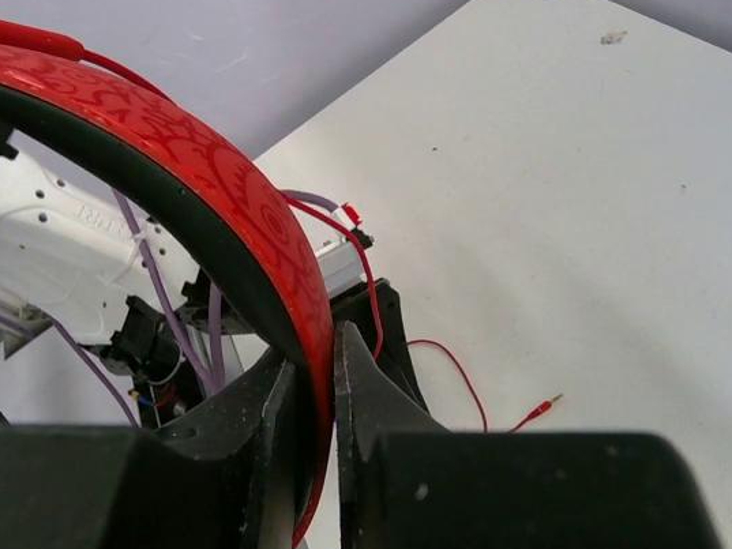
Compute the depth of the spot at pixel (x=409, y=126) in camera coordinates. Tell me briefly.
Roughly 794 mm.
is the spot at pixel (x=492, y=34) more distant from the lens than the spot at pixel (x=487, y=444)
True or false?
True
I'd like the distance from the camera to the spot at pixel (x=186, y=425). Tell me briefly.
Roughly 78 mm from the viewpoint.
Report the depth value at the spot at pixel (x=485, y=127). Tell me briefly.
731 mm or so.
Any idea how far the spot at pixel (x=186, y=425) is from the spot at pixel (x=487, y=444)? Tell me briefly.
I'd say 57 mm.
